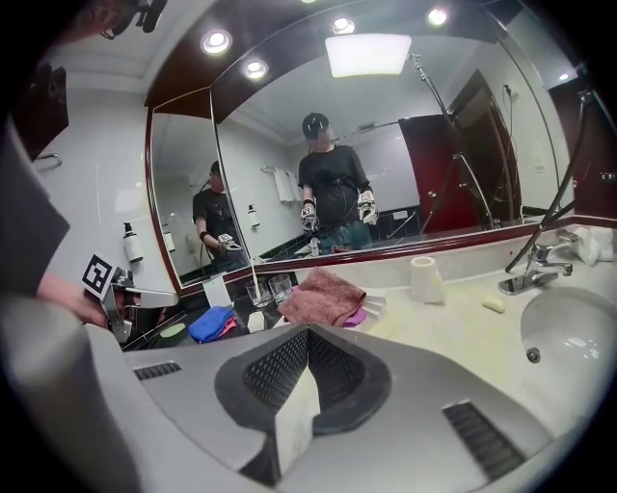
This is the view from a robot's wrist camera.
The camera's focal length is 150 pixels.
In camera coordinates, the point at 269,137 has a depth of 141.4 centimetres.
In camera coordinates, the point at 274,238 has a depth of 129.4 centimetres.
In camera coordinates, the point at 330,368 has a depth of 7.3 centimetres.
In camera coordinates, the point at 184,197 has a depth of 145.1 centimetres.
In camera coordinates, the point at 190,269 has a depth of 144.7 centimetres.
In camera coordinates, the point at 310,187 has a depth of 109.8 centimetres.
